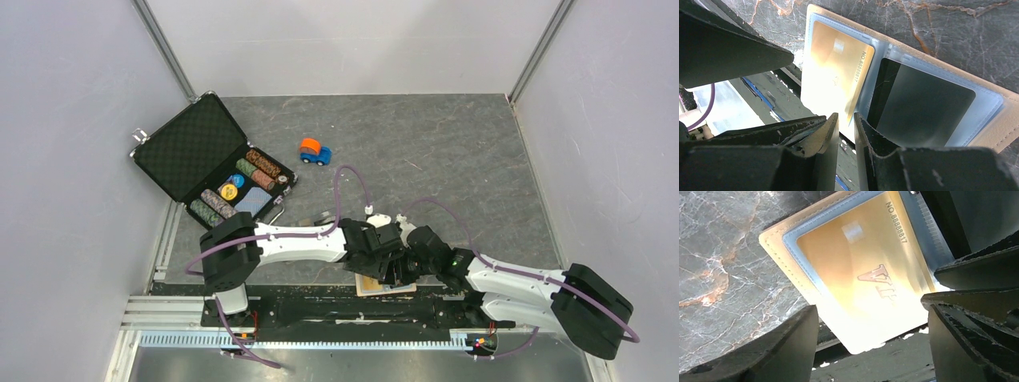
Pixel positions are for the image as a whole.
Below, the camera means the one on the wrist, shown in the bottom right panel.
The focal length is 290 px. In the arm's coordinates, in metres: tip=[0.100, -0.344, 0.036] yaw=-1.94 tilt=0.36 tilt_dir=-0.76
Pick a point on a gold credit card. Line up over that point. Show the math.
Gold credit card: pixel (869, 275)
Going straight down, the gripper lands at: (867, 289)
Gap right in the picture ≈ 0.002 m
Gap up in the picture ≈ 0.009 m
Picture right, in the arm's axes = (cos(yaw), sin(yaw)) = (cos(-1.94), sin(-1.94)) = (-0.361, -0.933)
Picture up, in the arm's axes = (-sin(yaw), cos(yaw)) = (0.933, -0.361)
Move = gap right × picture right + gap up × picture up = 0.002 × (-0.361, -0.933) + 0.009 × (0.933, -0.361) = (0.008, -0.005) m
New position = tip + move = (0.100, -0.344) + (0.008, -0.005) = (0.108, -0.349) m
Length of the move = √(0.008² + (-0.005)²) = 0.009 m
Lined up before moving (within 0.02 m)? 0.009 < 0.02, so yes
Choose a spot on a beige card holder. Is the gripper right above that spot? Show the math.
Beige card holder: pixel (778, 244)
Going straight down, the gripper lands at: (867, 289)
Gap right in the picture ≈ -0.045 m
Gap up in the picture ≈ 0.030 m
Picture right, in the arm's axes = (cos(yaw), sin(yaw)) = (cos(-1.94), sin(-1.94)) = (-0.361, -0.933)
Picture up, in the arm's axes = (-sin(yaw), cos(yaw)) = (0.933, -0.361)
Move = gap right × picture right + gap up × picture up = -0.045 × (-0.361, -0.933) + 0.030 × (0.933, -0.361) = (0.044, 0.031) m
New position = tip + move = (0.100, -0.344) + (0.044, 0.031) = (0.144, -0.313) m
Length of the move = √(0.044² + 0.031²) = 0.054 m
Lined up (within 0.02 m)? 0.054 ≥ 0.02, so no
